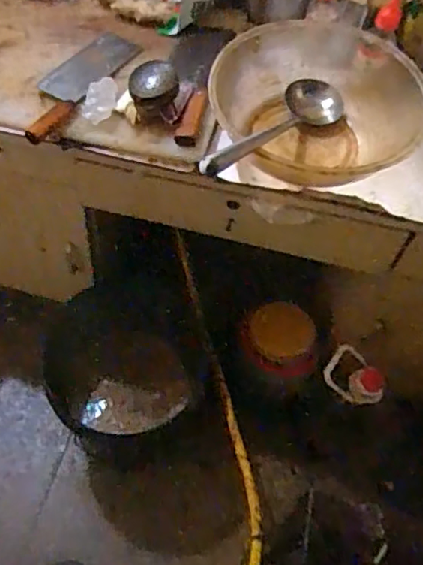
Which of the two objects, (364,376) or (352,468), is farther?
(352,468)

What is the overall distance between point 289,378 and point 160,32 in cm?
81.0

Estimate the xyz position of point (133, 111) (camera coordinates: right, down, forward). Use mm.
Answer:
(-114, -252, 828)

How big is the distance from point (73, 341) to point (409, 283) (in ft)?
2.636

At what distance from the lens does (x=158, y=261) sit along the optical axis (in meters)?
1.297

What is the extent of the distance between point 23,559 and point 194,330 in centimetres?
60.9

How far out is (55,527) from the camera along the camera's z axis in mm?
1349

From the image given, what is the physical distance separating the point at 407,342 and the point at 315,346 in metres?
0.188

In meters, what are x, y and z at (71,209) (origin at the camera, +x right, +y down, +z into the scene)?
(-0.263, -0.136, 1.065)

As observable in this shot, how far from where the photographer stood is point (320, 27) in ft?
2.832

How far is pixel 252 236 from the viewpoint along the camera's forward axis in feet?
3.119

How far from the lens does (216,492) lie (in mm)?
1401

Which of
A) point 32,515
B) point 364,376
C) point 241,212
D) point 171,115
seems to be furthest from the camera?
point 32,515

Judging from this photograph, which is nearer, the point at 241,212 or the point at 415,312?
the point at 241,212

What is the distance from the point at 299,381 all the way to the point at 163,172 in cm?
69.9

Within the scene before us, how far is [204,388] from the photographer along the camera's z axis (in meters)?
1.429

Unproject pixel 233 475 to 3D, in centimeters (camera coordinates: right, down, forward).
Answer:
(4.4, 43.1, 141.3)

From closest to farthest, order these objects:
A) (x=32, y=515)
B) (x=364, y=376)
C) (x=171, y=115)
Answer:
(x=171, y=115)
(x=364, y=376)
(x=32, y=515)

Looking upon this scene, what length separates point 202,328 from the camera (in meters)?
1.381

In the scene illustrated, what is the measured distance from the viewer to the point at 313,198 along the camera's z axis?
33.25 inches

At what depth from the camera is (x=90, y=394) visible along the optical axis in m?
1.333

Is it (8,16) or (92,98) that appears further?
(8,16)

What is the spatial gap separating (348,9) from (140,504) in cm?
112.2
